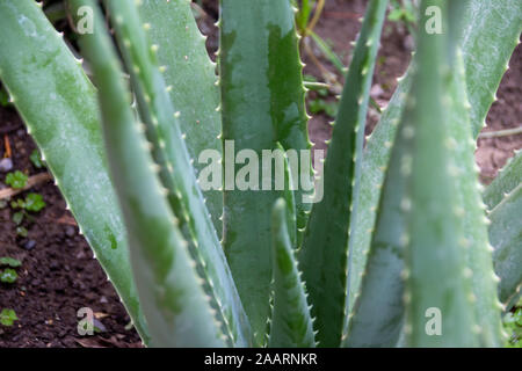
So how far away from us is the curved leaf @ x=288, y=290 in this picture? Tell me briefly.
From where the picture was taken, the curved leaf @ x=288, y=290 is about 753 mm away.
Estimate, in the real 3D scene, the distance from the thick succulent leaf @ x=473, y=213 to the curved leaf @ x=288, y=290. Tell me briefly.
From the thick succulent leaf @ x=473, y=213 to the curved leaf @ x=288, y=290 it is 158 mm.
